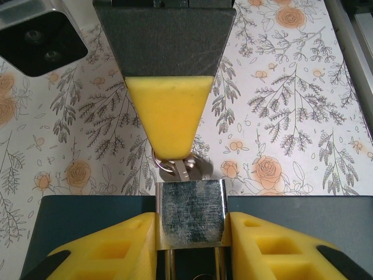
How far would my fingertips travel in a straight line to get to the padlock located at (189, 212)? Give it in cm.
I estimate 0.8 cm.

